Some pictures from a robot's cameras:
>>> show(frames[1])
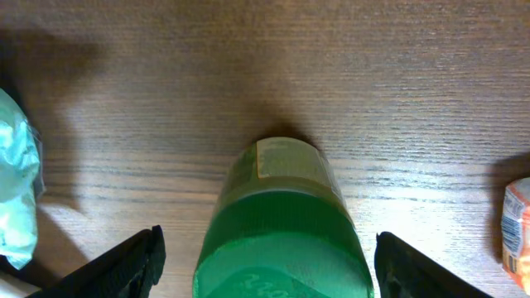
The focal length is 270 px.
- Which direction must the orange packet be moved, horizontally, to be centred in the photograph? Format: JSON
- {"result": "left"}
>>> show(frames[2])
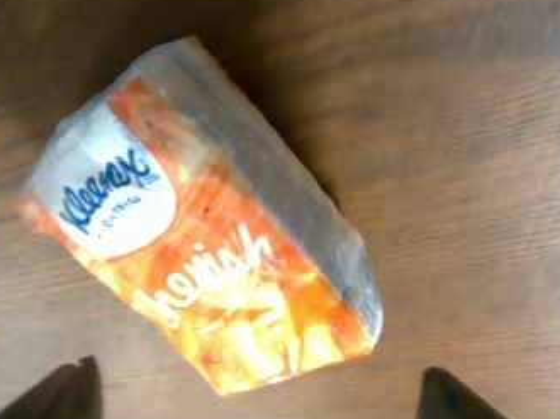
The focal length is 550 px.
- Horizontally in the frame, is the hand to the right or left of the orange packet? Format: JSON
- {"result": "right"}
